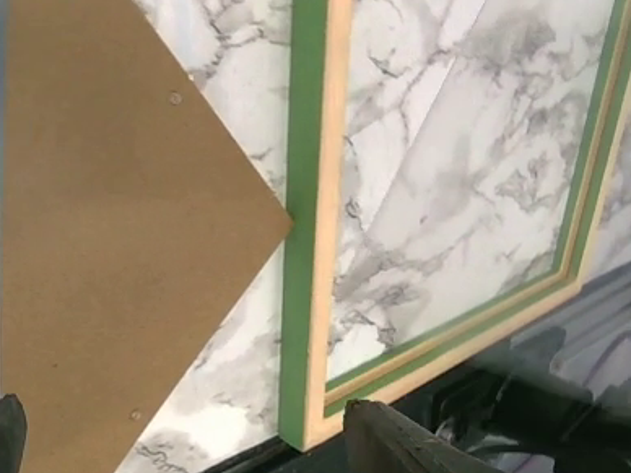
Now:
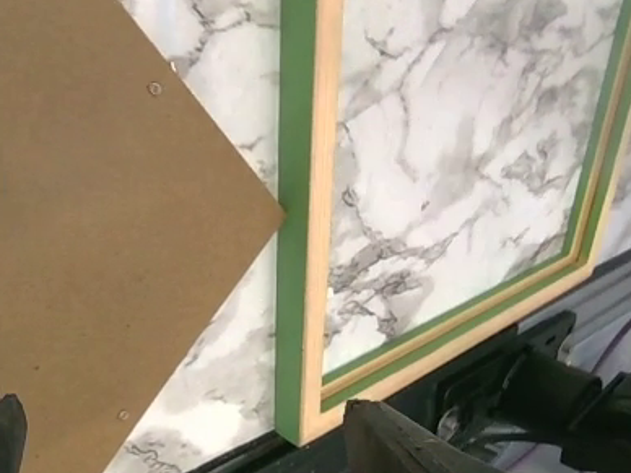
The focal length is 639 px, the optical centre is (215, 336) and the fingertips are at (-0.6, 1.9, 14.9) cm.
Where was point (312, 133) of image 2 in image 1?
[320, 144]
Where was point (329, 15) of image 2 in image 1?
[338, 32]
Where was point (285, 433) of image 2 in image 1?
[289, 438]
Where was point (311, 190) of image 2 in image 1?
[318, 199]
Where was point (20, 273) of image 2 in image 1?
[42, 272]
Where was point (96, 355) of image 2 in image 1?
[112, 354]
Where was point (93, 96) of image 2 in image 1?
[117, 104]
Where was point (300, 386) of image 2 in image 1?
[304, 391]
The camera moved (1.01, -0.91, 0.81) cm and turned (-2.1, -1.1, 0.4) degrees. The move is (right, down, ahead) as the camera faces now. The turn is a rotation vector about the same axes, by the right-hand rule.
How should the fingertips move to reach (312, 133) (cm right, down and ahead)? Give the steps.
Match in image 1: (320, 144)
Lens distortion: small
With the camera's turn undone = (320, 144) rotated by (2.1, 1.1, -0.4) degrees = (333, 117)
Parallax in x = 333 - 312 = 21 px
Pixels from centre = 333 - 215 = 118 px
Depth = (focal length * move right - pixels from centre * move ahead) / parallax = (639 * 1.01 - 118 * 0.81) / 21 = (645.39 - 95.58) / 21 = 549.81 / 21 = 26.2 cm
Right of the camera = (x - centre x) * depth / focal length = (312 - 215) * 26.2 / 639 = 4.0 cm
Down from the camera = (y - centre y) * depth / focal length = (133 - 336) * 26.2 / 639 = -8.3 cm
From the fingertips = (right, down, depth) - fingertips = (4.0, -8.3, 26.2) - (-0.6, 1.9, 14.9) = (4.6, -10.2, 11.3) cm
Between the fingers? no
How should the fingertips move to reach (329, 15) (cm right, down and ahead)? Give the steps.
Match in image 1: (338, 32)
Lens distortion: small
With the camera's turn undone = (338, 32) rotated by (2.1, 1.1, -0.4) degrees = (351, 1)
Parallax in x = 351 - 329 = 22 px
Pixels from centre = 351 - 215 = 136 px
Depth = (focal length * move right - pixels from centre * move ahead) / parallax = (639 * 1.01 - 136 * 0.81) / 22 = (645.39 - 110.16) / 22 = 535.23 / 22 = 24.3 cm
Right of the camera = (x - centre x) * depth / focal length = (329 - 215) * 24.3 / 639 = 4.3 cm
Down from the camera = (y - centre y) * depth / focal length = (15 - 336) * 24.3 / 639 = -12.2 cm
From the fingertips = (right, down, depth) - fingertips = (4.3, -12.2, 24.3) - (-0.6, 1.9, 14.9) = (4.9, -14.1, 9.4) cm
Between the fingers? no
